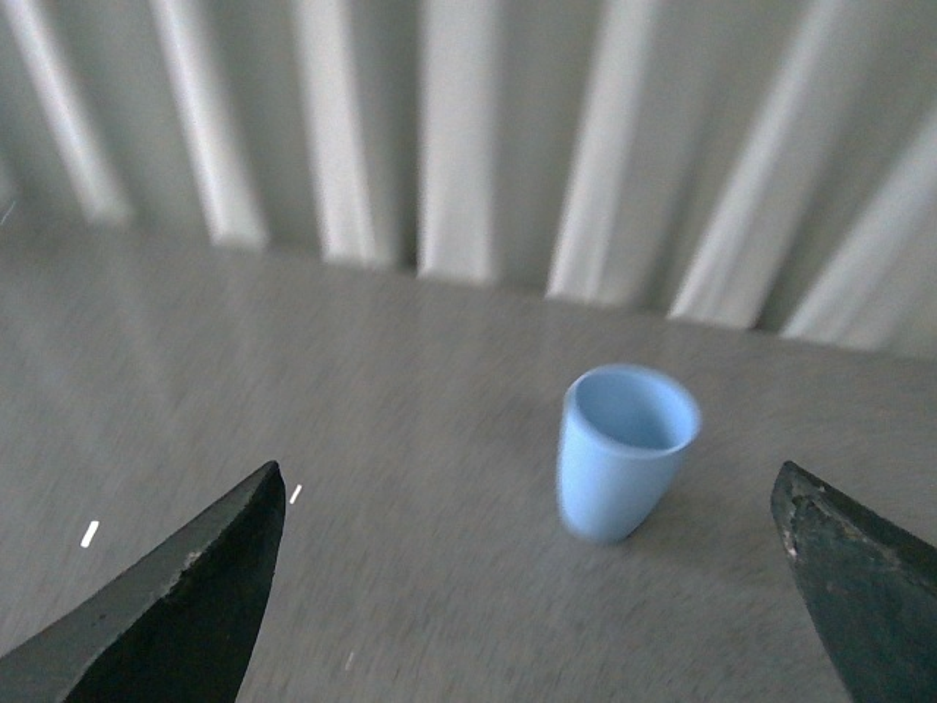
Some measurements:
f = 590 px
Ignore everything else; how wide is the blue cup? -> 7.1 cm
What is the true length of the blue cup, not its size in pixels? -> 12.3 cm
